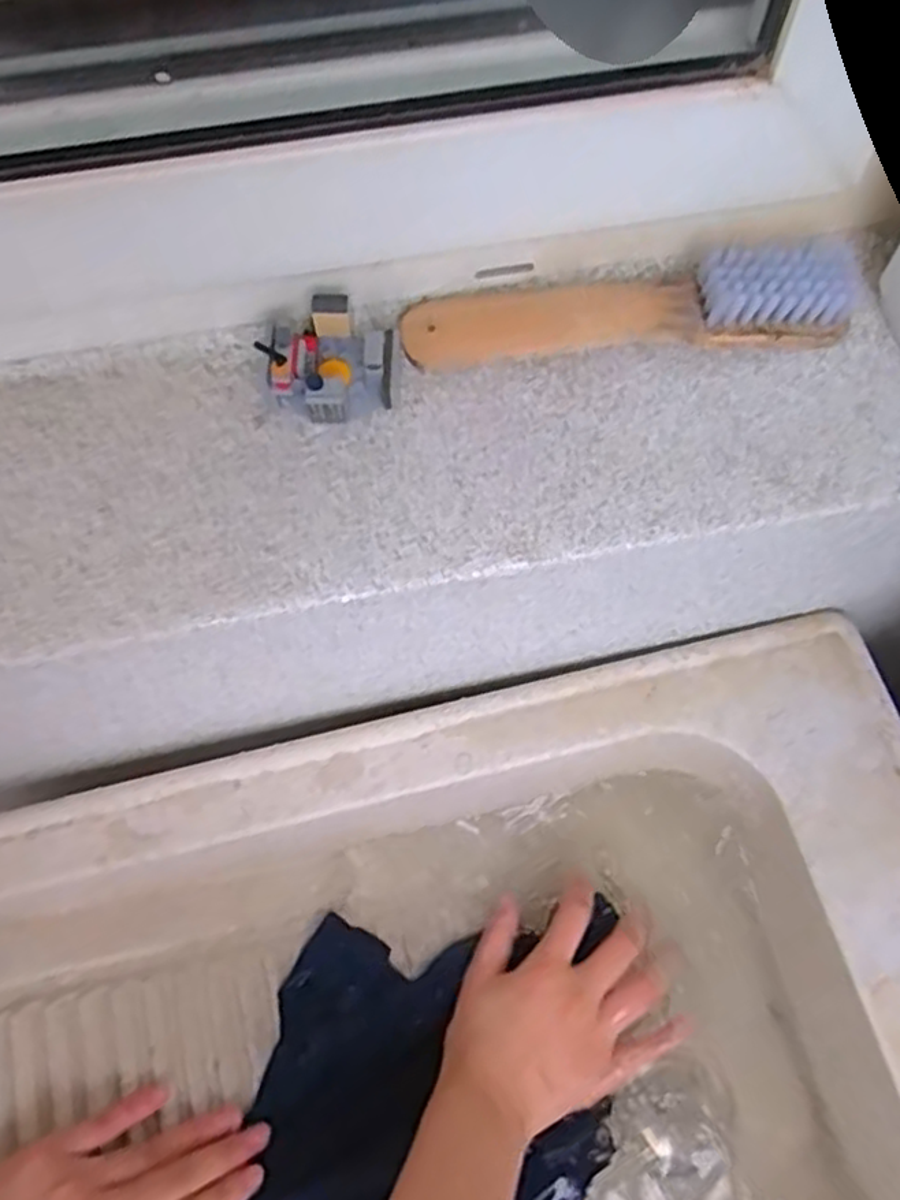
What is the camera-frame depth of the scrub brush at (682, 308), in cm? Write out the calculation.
Edges: (399, 320), (860, 290)
True span across the line of sight ≈ 21.4 cm
Span in pixels = √((860 - 399)² + (320 - 290)²) = 462 px
Focal length ≈ 880 px
Depth = focal length × true span / span in pixels = 880 × 21.4 / 462 = 40.8 cm
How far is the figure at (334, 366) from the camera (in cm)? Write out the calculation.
Edges: (255, 349), (398, 349)
True span across the line of sight ≈ 6.4 cm
Span in pixels = 398 - 255 = 143 px
Depth = focal length × true span / span in pixels = 880 × 6.4 / 143 = 39.4 cm
